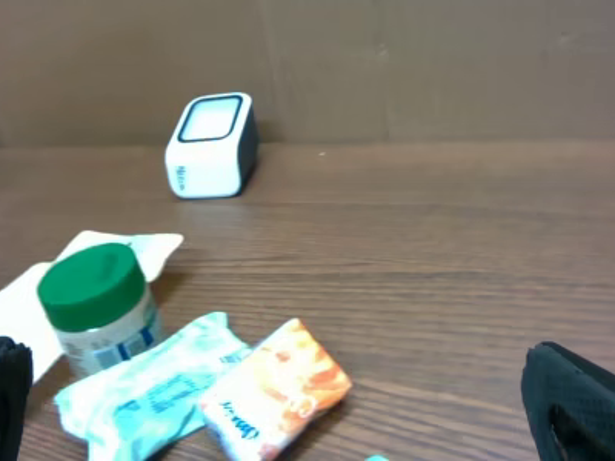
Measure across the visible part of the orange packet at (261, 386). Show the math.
Actual size ≈ 4.9 cm
Opposite edges: (240, 361), (300, 431)
Size in pixels = √((300 − 240)² + (431 − 361)²) = 92 px
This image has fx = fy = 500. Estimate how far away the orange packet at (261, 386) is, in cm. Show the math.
Depth = focal length × actual size ÷ size in pixels = 500 × 4.9 ÷ 92 = 26.6 cm
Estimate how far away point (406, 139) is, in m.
0.63
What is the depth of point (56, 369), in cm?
37.3
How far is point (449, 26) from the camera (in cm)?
54.8
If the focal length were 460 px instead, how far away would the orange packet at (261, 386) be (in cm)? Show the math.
Depth = focal length × actual size ÷ size in pixels = 460 × 4.9 ÷ 92 = 24.5 cm
